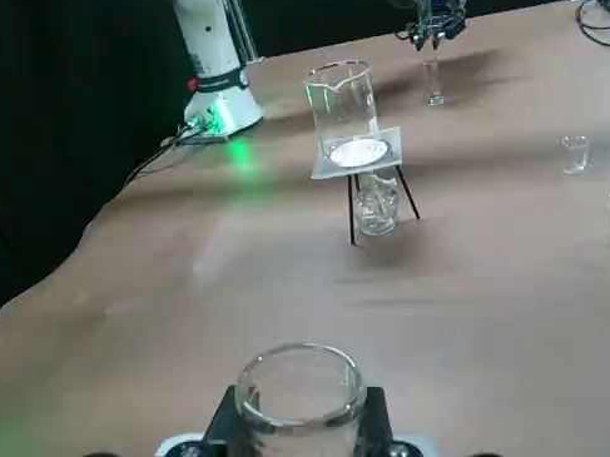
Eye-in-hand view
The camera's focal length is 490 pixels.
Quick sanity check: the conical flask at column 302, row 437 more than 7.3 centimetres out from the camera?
Yes.

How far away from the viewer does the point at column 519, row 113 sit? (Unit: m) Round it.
0.96 metres.

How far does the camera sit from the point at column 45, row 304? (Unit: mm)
829 millimetres.

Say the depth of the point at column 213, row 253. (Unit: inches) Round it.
32 inches.

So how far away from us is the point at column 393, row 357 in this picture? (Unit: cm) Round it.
54 centimetres.

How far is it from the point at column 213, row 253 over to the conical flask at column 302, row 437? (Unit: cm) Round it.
71 centimetres.

